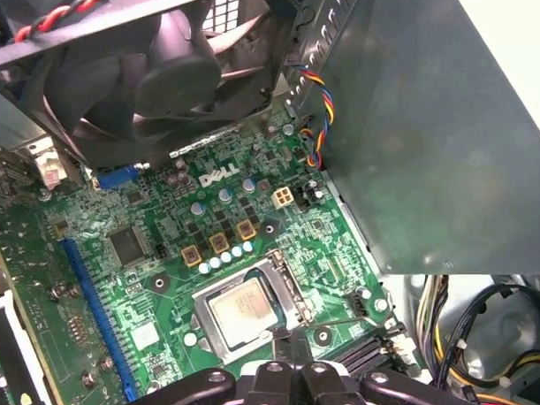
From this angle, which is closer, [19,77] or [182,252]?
[19,77]

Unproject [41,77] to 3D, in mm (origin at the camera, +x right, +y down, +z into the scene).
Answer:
(-62, -34, 95)

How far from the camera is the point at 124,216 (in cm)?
21.5

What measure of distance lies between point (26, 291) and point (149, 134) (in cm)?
8.5

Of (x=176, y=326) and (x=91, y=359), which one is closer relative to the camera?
(x=91, y=359)

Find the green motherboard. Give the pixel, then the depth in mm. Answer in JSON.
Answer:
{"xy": [163, 253], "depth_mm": 210}

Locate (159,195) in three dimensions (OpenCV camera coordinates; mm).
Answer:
(-70, -4, 221)

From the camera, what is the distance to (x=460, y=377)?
0.701ft

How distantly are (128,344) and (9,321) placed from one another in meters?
0.080

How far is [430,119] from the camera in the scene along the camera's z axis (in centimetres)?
14.0

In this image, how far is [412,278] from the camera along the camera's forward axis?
24.4cm

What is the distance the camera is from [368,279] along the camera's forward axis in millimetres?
231

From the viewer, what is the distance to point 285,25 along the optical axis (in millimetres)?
129

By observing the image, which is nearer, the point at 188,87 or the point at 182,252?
the point at 188,87

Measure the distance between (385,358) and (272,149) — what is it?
6.04 inches

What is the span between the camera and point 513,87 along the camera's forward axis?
10.4cm

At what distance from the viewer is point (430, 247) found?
0.177 metres

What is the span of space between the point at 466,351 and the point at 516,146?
0.187 meters

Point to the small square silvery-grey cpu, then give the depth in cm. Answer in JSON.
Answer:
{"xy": [239, 309], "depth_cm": 20.8}
